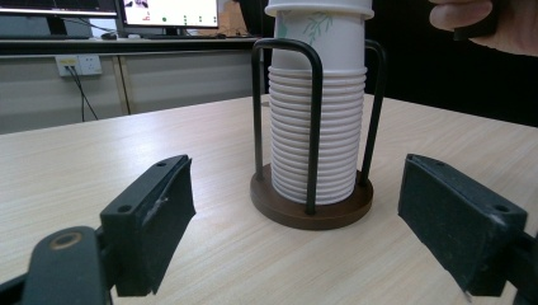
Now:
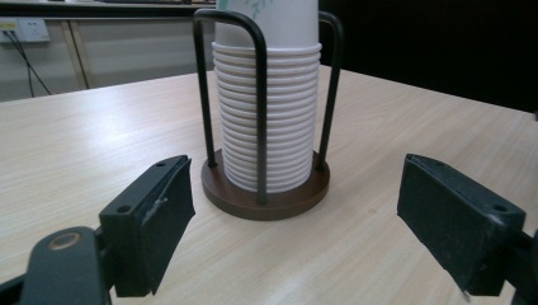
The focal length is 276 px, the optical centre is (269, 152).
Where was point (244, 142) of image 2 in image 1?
[295, 156]
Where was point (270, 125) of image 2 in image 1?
[322, 139]
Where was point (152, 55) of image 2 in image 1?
[189, 84]
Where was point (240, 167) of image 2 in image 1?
[289, 179]
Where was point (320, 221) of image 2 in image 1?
[366, 233]
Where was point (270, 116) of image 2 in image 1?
[322, 131]
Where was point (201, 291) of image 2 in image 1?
[259, 290]
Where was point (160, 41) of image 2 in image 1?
[196, 72]
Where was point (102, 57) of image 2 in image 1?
[144, 87]
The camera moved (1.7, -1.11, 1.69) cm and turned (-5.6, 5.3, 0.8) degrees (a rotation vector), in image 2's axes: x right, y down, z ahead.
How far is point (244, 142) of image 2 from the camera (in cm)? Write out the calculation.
In image 1: (295, 156)
Lens distortion: small
Without the rotation = (295, 156) rotated by (5.6, -5.3, -0.8) degrees = (269, 129)
Shift in x = 269 − 244 = 25 px
Pixels from centre = 269 − 269 = 0 px
Depth = (focal length × move right − pixels from centre × move ahead) ÷ shift = (276 × 1.7 − 0 × 1.69) ÷ 25 = (469.2 − 0) ÷ 25 = 469.2 ÷ 25 = 18.8 cm
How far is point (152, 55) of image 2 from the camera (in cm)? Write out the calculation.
In image 1: (189, 84)
Lens distortion: small
Without the rotation = (189, 84) rotated by (5.6, -5.3, -0.8) degrees = (156, 53)
Shift in x = 156 − 152 = 4 px, too small to triangulate
Depth by eye ≈ 154.1 cm
